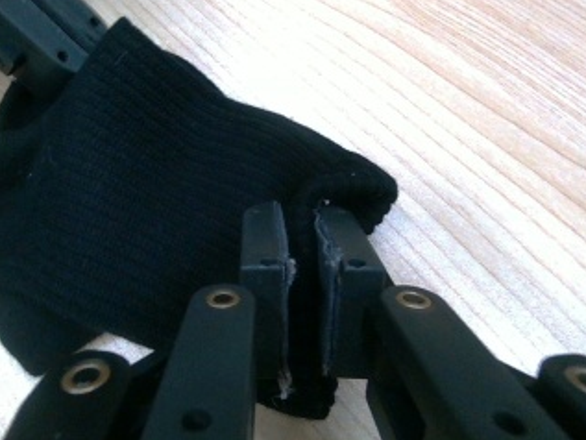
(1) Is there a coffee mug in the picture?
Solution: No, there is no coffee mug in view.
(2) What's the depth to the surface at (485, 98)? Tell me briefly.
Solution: It's 14.3 centimeters away.
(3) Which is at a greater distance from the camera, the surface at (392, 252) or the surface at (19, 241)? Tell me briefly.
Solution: The surface at (392, 252) is the farther one.
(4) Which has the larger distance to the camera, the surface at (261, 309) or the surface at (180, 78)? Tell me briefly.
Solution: It would be the surface at (180, 78).
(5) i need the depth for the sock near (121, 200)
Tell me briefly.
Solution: It's 9.1 centimeters away.
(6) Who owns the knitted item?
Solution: The photo can't show who owns it.
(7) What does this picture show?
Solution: Black gripper jaws are pinching a dark ribbed knit item over a pale wood-grain surface, with part of another dark mechanical piece at the top left.
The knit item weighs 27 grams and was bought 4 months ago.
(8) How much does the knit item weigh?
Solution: 27 grams
